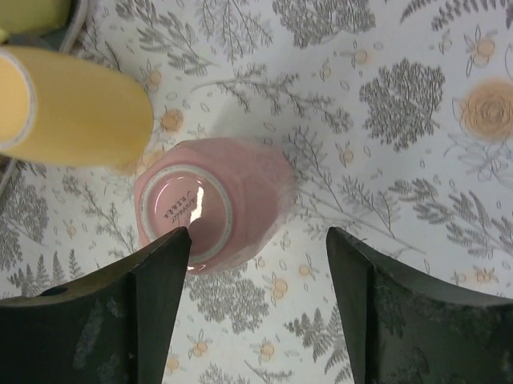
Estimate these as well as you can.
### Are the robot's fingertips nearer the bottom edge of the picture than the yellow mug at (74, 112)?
yes

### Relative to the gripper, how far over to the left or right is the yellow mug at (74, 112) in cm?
11.2 centimetres left

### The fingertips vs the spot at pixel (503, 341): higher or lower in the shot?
higher

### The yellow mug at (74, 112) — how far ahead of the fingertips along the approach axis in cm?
8.1 centimetres

